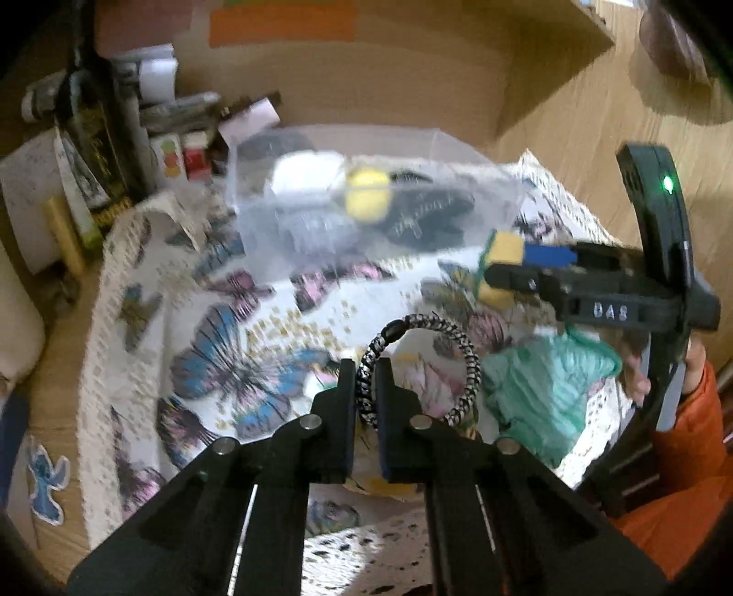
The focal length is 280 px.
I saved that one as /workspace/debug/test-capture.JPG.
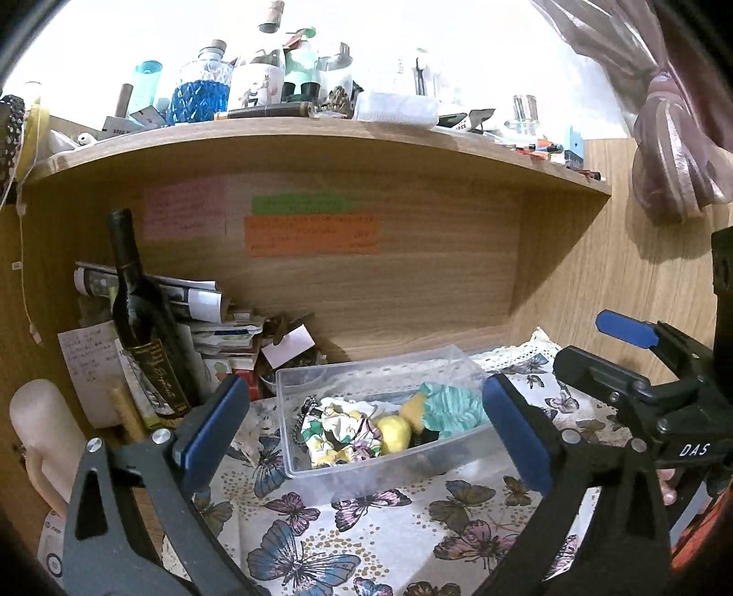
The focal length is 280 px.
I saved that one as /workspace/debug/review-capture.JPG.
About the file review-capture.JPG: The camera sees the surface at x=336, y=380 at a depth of 374 mm.
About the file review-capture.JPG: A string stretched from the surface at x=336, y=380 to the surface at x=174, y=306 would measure 232 mm.
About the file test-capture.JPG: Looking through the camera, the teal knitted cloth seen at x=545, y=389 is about 129 mm away.
